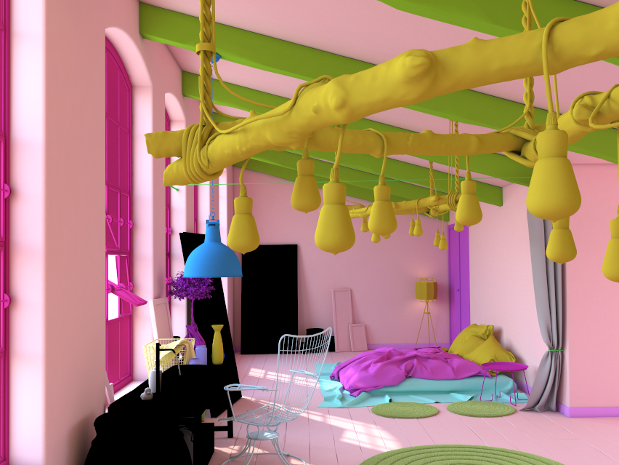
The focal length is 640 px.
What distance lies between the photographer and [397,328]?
13.3 metres

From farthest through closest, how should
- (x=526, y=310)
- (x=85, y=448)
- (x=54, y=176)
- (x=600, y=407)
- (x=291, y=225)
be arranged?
(x=291, y=225)
(x=526, y=310)
(x=600, y=407)
(x=85, y=448)
(x=54, y=176)

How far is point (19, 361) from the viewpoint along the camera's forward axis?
141 inches

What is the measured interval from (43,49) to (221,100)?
4187mm

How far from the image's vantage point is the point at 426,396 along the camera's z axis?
8.60 metres

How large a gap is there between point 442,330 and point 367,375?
5.00 meters

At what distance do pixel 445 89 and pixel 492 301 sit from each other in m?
9.44

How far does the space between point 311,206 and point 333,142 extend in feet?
0.82

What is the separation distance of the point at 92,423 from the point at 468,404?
5.05 m

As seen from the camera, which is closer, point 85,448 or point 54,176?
point 54,176

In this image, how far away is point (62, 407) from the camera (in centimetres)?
380

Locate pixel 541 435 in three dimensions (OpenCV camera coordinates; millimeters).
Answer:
(2403, 2099, 6571)

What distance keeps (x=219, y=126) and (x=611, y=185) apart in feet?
21.4

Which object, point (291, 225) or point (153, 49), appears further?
point (291, 225)

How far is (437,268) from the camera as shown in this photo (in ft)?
44.0

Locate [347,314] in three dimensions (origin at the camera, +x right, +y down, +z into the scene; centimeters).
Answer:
(79, 169, 1323)

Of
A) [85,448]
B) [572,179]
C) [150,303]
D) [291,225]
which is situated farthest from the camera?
[291,225]

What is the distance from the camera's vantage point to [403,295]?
13.4m

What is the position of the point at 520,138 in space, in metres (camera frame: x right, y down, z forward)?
(0.82, -0.36, 2.48)

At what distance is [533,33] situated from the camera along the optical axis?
1287 millimetres

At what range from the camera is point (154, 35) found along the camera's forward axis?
5763 millimetres

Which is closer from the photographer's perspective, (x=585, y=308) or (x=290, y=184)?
(x=585, y=308)

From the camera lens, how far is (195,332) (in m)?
6.46
